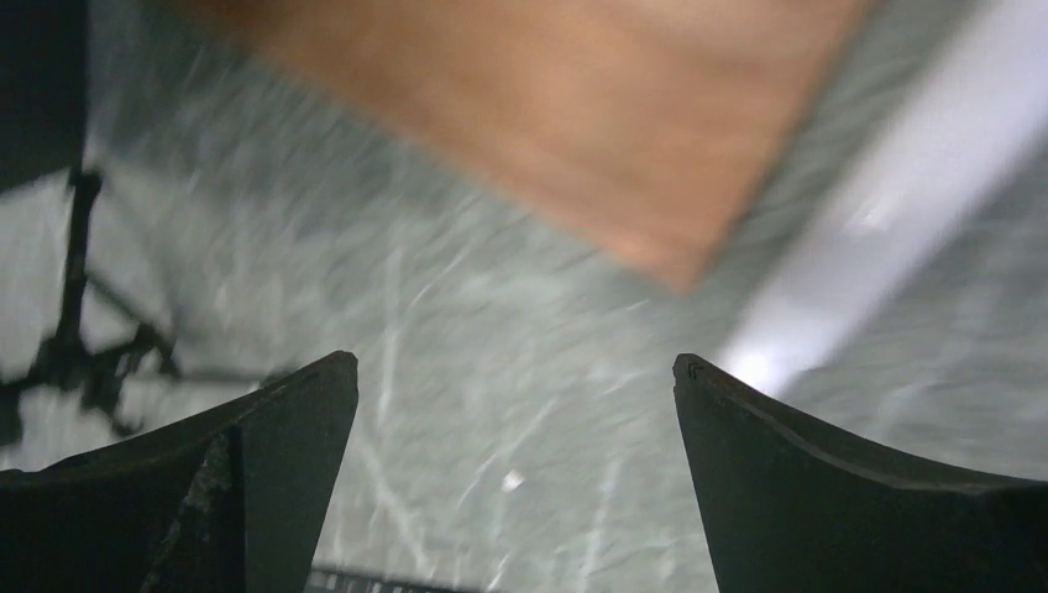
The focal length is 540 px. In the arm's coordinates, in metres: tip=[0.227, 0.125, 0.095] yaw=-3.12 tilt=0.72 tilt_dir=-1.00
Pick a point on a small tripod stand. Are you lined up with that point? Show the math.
Small tripod stand: at (71, 370)
Going straight down, the gripper lands at: (606, 288)
Gap right in the image: about -0.278 m
Gap up in the image: about -0.060 m
Image right, in the arm's axes = (cos(yaw), sin(yaw)) = (cos(-3.12), sin(-3.12)) = (-1.000, -0.022)
Image up, in the arm's axes = (-sin(yaw), cos(yaw)) = (0.022, -1.000)
Move = gap right * image right + gap up * image up = -0.278 * (-1.000, -0.022) + (-0.060) * (0.022, -1.000) = (0.277, 0.066) m
New position = tip + move = (0.227, 0.125) + (0.277, 0.066) = (0.504, 0.191) m
Length of the move = sqrt(0.277^2 + 0.066^2) = 0.285 m
Lined up (within 0.02 m)? 0.285 >= 0.02, so no
